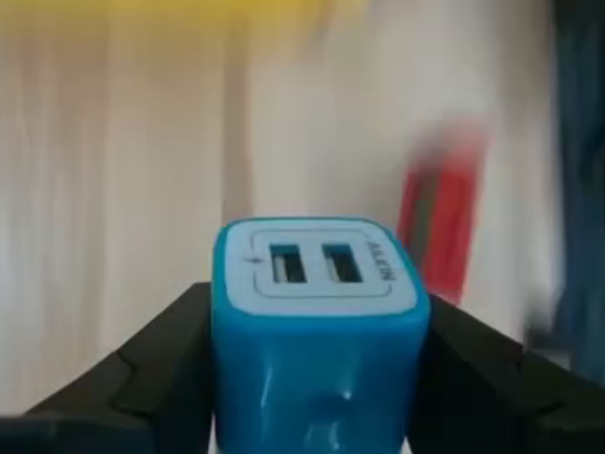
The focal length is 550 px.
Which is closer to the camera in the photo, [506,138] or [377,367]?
[377,367]

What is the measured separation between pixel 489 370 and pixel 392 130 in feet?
0.585

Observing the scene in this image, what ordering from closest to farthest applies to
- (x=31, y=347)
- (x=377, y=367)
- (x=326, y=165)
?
(x=377, y=367) < (x=31, y=347) < (x=326, y=165)

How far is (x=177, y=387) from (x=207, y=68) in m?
0.175

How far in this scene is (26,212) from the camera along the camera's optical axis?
0.646ft

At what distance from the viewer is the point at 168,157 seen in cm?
21.2

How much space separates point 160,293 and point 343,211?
8.2cm

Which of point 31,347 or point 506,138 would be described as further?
point 506,138

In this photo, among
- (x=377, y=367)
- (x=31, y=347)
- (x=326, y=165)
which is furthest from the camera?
(x=326, y=165)

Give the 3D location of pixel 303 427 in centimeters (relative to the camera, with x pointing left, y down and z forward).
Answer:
(0.0, 3.1, 8.5)

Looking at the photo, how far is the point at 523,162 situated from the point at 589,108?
0.037 m

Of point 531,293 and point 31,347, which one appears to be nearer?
point 31,347

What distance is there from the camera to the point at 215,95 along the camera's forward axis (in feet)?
0.713

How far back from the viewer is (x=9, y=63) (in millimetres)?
198

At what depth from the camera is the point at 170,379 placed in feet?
0.215

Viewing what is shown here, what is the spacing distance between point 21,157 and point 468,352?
183 millimetres

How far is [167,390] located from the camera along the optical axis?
63 millimetres

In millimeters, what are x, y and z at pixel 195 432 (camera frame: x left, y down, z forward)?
(15, 29, 76)

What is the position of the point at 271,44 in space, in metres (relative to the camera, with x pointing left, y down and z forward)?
(0.013, -0.076, 0.224)

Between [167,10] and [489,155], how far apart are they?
15.3 centimetres

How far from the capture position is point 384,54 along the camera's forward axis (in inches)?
9.36

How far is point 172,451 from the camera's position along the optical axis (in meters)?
0.064

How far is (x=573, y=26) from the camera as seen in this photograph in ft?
0.807
